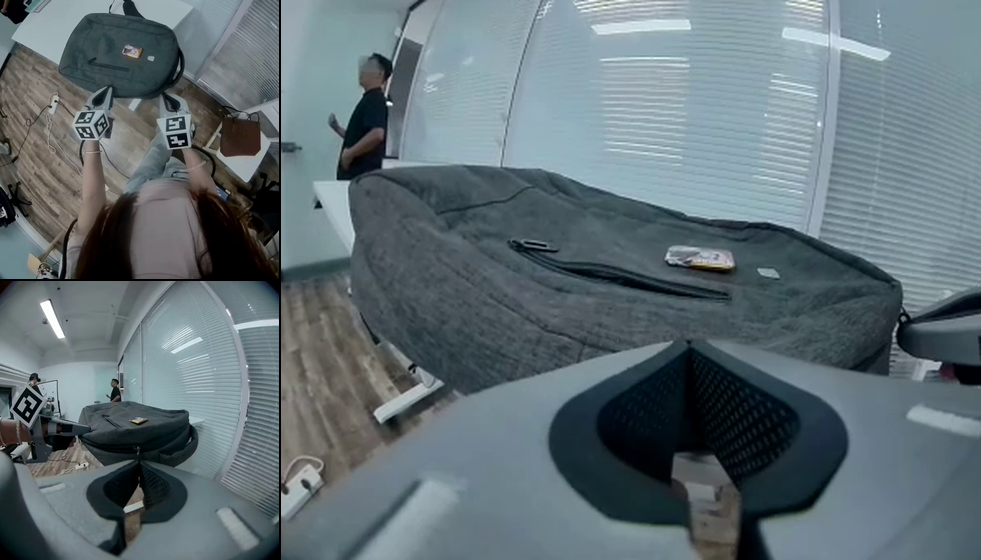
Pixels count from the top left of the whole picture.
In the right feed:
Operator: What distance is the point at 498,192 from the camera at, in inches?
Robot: 9.0 in
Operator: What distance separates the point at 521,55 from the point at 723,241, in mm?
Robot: 1160 mm
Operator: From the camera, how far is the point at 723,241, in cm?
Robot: 30.4 cm
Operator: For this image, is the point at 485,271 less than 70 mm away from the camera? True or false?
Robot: False
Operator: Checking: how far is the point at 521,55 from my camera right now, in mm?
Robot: 766 mm
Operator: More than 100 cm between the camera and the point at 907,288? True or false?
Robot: False
